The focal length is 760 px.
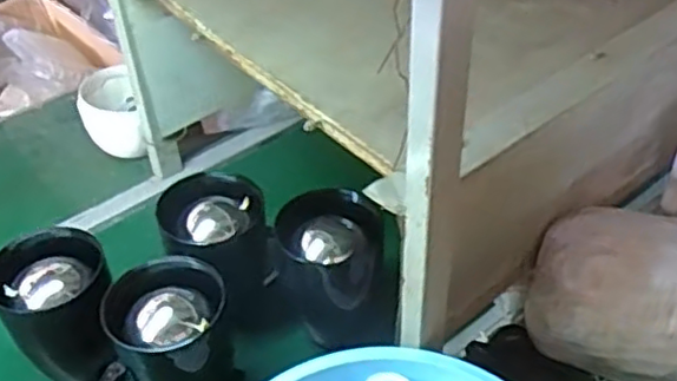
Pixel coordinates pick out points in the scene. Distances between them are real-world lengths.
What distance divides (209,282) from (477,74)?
0.390m

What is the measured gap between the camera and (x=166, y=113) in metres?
1.193

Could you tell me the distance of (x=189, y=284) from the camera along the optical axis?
844 mm

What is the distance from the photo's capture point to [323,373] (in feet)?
2.609

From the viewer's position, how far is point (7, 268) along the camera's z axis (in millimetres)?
879

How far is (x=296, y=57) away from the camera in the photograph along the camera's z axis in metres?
0.897

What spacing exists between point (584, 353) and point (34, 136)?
973 millimetres

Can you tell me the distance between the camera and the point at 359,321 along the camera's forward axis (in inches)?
37.81

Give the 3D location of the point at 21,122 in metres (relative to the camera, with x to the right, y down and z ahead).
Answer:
(-0.560, -0.120, 1.363)

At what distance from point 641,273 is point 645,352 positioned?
9.3cm

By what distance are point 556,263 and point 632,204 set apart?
330mm

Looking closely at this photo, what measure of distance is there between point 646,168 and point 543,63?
338mm

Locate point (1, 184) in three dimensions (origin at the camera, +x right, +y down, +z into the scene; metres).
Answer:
(-0.565, -0.009, 1.291)

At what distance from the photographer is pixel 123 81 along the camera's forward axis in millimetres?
1289

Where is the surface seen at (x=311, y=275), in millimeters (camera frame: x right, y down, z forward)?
(-32, 105, 933)

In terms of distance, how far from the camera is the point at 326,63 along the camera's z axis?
87.3 cm

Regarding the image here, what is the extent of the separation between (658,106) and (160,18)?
27.15 inches

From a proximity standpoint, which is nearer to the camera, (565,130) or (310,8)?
(565,130)

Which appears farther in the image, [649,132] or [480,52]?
[649,132]

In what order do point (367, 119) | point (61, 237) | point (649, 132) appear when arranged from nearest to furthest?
1. point (367, 119)
2. point (61, 237)
3. point (649, 132)

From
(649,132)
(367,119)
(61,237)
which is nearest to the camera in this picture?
(367,119)

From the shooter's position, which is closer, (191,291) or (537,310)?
(191,291)

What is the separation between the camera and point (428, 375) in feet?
2.609
